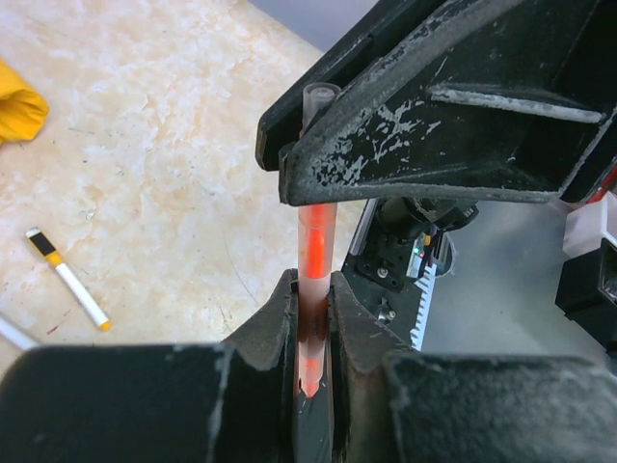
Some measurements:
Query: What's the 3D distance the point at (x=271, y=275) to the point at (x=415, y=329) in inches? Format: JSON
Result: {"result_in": 7.6}
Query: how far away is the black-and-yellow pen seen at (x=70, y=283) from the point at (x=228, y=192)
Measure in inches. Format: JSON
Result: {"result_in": 7.4}
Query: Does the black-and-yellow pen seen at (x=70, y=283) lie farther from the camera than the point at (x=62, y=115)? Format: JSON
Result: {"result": false}
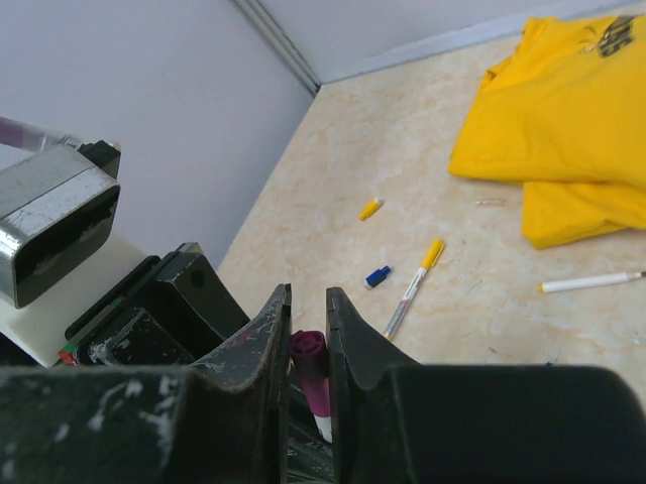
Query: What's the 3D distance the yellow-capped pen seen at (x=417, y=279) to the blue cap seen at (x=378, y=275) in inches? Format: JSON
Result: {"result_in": 2.2}
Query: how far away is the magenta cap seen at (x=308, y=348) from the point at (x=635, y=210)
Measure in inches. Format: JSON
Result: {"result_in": 13.9}
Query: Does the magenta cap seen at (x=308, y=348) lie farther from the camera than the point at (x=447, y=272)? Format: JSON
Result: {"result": false}
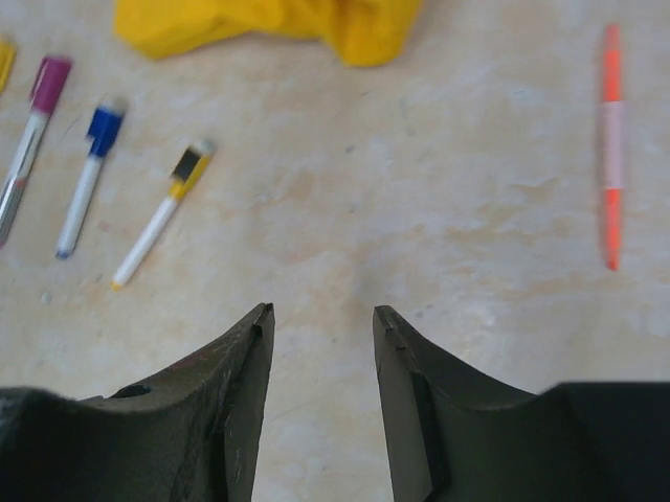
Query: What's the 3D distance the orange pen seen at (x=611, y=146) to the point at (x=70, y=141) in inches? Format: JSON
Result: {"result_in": 13.5}
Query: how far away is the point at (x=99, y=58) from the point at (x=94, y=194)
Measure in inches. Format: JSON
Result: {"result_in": 3.6}
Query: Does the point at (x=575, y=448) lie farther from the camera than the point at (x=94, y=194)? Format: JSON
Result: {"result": false}
